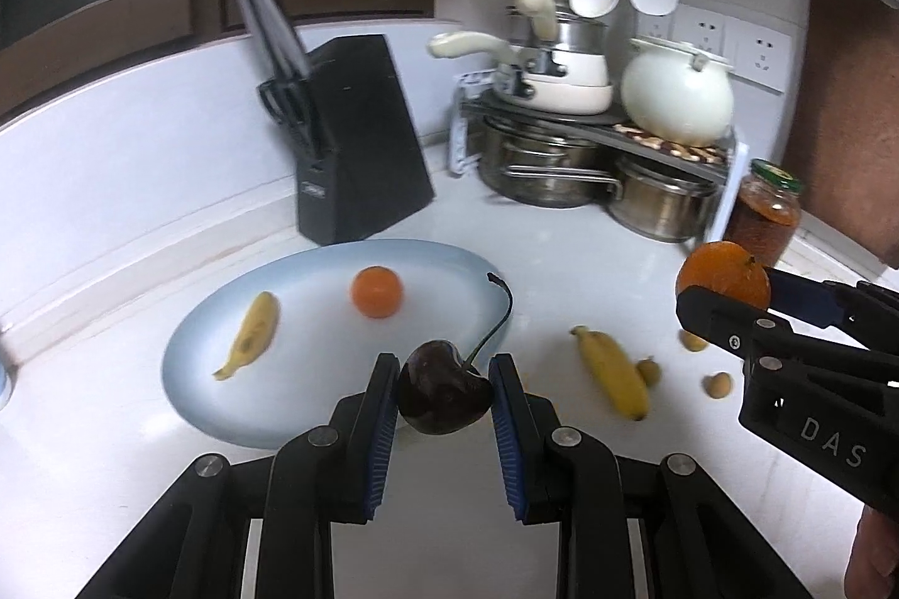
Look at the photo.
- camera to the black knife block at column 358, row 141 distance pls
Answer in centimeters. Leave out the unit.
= 38.3
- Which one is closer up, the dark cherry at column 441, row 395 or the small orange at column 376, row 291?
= dark cherry
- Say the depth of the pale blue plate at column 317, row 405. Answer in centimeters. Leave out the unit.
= 25.9
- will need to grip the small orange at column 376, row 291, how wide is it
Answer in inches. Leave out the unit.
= 1.8
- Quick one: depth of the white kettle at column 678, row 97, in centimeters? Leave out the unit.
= 36.8
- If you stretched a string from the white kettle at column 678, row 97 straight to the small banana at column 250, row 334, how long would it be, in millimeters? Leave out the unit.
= 513
